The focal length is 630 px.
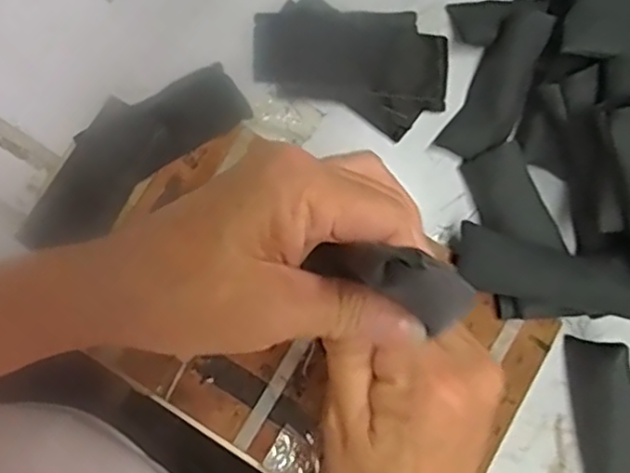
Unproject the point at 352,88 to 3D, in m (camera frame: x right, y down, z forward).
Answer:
(0.024, -0.104, 0.446)

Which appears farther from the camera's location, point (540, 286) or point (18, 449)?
point (540, 286)

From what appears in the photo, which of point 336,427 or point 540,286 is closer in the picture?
point 336,427

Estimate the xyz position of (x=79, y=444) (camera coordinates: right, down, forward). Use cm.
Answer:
(-14.4, 12.6, 37.4)

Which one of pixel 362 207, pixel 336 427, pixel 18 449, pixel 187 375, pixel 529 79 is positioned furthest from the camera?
pixel 529 79

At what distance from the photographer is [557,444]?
44.1cm

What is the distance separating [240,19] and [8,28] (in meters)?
0.166

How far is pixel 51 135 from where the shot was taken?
0.410 m

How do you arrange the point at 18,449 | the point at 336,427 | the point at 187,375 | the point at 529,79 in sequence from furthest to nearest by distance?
the point at 529,79, the point at 187,375, the point at 18,449, the point at 336,427

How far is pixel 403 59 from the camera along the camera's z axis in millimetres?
454

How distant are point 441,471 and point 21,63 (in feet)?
1.197

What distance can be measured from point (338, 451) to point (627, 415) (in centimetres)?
25.9

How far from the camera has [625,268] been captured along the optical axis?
0.427 meters

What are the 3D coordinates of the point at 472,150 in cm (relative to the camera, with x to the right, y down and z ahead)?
(10.3, -6.0, 44.8)

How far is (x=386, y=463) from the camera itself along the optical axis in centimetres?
23.1

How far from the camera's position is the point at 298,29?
17.55 inches

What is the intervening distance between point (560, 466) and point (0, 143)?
1.389ft

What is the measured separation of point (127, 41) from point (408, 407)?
0.323 m

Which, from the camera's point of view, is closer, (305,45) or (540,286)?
(540,286)

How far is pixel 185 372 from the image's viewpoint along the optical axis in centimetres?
39.5

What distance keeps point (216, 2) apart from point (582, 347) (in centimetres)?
33.5

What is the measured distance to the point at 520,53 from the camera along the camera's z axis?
43.6cm

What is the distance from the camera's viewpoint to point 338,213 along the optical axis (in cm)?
19.1
